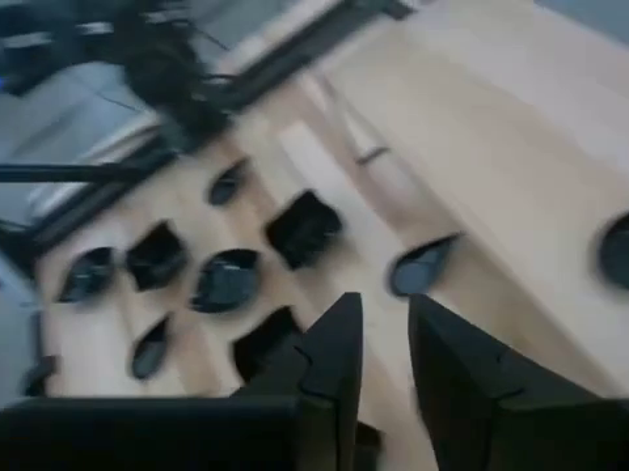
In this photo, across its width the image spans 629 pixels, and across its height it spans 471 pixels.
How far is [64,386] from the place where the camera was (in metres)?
0.592

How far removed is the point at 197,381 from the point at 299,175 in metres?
0.300

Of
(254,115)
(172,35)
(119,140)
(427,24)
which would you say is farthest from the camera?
(119,140)

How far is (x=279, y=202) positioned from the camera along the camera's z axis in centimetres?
59.9

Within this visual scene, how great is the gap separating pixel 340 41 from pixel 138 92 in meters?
0.336

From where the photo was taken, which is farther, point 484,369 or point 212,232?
point 212,232

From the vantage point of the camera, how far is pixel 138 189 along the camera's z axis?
74.6 centimetres

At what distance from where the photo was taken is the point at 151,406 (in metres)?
0.036

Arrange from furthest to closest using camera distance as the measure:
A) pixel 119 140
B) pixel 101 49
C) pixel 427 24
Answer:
pixel 119 140, pixel 101 49, pixel 427 24

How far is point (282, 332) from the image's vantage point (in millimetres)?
475

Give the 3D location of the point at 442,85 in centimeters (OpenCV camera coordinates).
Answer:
(11.8, -13.9, 38.4)

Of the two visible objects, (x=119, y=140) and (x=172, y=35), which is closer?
(x=172, y=35)

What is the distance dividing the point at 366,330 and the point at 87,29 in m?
0.453

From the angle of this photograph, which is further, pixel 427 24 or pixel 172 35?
pixel 172 35

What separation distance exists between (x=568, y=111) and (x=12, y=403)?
763 millimetres

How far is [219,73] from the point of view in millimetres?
752

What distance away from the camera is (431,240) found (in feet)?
1.558

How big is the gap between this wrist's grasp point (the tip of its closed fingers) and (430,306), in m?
0.017

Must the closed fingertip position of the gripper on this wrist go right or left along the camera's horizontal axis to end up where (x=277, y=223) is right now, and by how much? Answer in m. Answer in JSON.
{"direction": "left", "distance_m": 0.064}

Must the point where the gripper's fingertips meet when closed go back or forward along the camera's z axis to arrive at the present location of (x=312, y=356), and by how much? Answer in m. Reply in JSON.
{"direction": "back", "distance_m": 0.037}

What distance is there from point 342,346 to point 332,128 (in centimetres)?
58.3

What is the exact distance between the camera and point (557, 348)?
0.370 m

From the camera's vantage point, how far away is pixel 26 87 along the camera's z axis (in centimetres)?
46.6

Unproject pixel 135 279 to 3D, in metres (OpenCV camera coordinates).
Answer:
(-0.244, 0.060, 0.597)

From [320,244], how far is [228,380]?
0.623 ft

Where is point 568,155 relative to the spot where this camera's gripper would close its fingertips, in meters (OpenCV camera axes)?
(0.170, -0.079, 0.192)

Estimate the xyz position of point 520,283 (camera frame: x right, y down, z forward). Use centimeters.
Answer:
(13.7, 3.2, 27.2)
